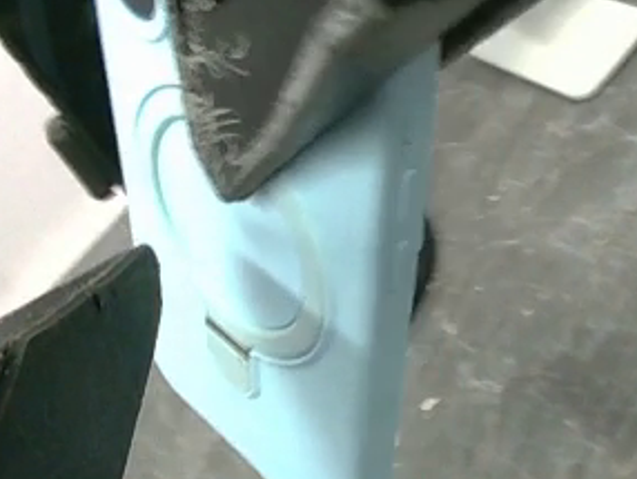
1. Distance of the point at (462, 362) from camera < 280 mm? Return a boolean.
False
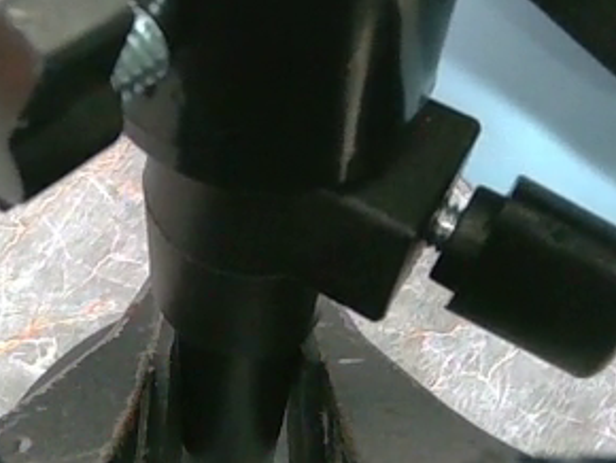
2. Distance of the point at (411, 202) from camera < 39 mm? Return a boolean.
False
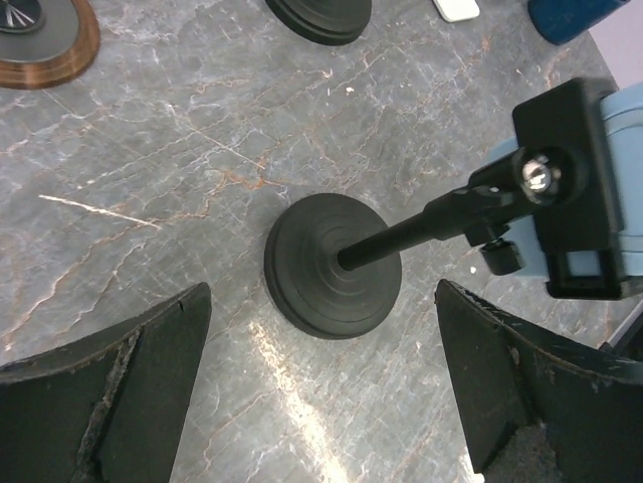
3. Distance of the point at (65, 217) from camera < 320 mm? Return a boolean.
True
